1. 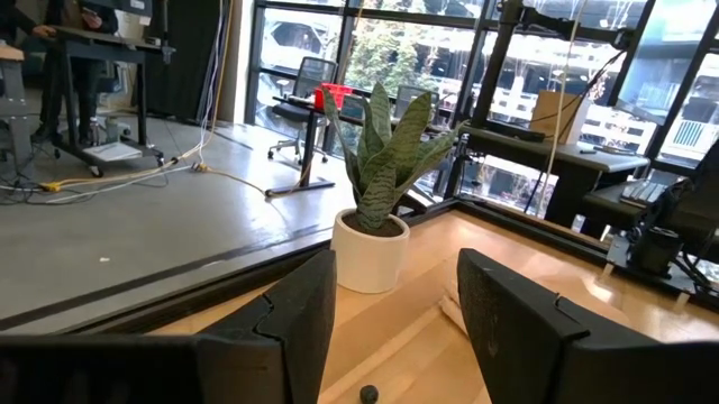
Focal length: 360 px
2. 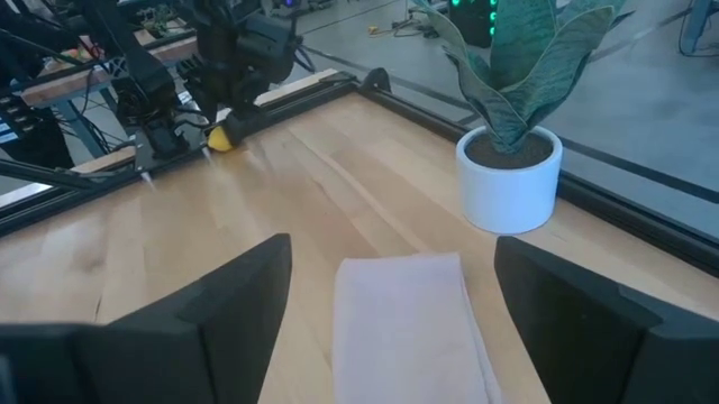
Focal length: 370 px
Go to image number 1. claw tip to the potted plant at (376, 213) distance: 33.4 cm
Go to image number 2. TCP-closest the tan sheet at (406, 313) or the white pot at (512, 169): the tan sheet
